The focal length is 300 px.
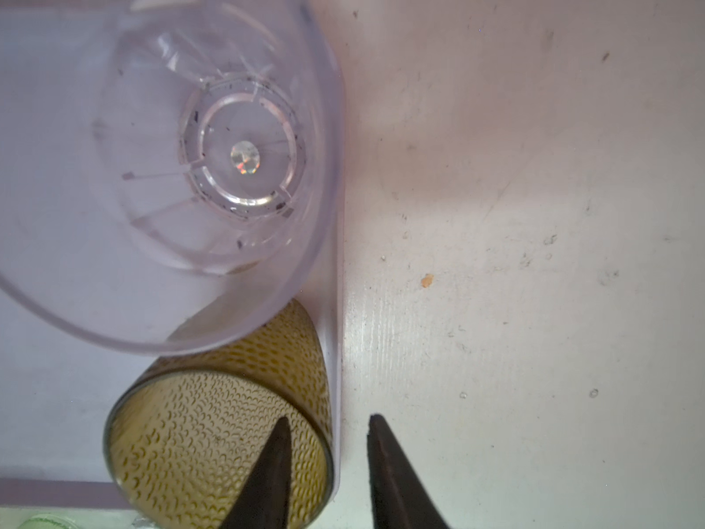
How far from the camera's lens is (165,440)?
10.8cm

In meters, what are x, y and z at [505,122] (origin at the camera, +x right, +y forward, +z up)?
(0.069, 0.142, 0.061)

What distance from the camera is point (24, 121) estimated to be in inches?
4.93

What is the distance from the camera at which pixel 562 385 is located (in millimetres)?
191

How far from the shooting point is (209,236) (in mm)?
148

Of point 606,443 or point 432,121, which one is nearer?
point 432,121

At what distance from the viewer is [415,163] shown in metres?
0.14

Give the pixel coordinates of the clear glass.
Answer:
(147, 184)

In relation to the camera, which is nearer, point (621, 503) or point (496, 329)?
point (496, 329)

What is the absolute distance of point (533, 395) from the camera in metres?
0.19

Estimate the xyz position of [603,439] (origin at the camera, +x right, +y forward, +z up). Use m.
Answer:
(0.162, 0.206, -0.106)

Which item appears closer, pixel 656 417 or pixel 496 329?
pixel 496 329

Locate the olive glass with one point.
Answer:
[195,435]

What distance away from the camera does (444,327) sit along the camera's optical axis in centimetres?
17.4

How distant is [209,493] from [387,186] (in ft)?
0.47

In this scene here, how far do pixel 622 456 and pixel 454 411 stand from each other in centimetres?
12.0

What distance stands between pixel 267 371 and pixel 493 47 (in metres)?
0.15

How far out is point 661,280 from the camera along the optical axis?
0.17 meters

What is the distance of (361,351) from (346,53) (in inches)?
5.58
